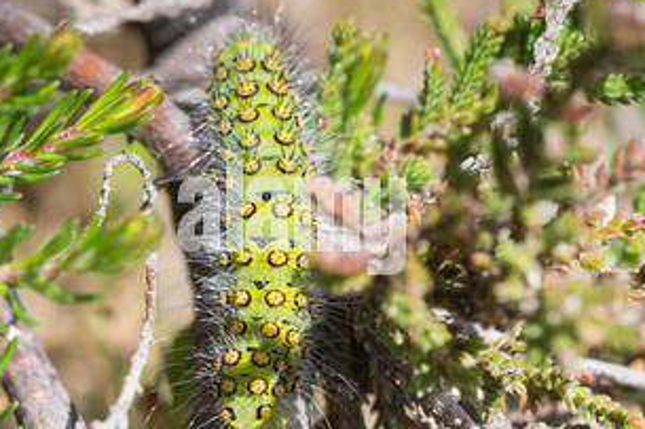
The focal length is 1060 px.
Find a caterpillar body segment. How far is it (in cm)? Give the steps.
Pixel: (261, 233)
Opposite edges: (252, 30), (261, 427)
Size in pixels = √((261 − 252)² + (427 − 30)²) = 397 px
Physical size ≈ 5.2 cm
Depth = focal length × physical size ÷ size in pixels = 1060 × 5.2 ÷ 397 = 13.9 cm
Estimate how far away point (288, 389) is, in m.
0.13
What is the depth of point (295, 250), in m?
0.14
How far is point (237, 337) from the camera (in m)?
0.14
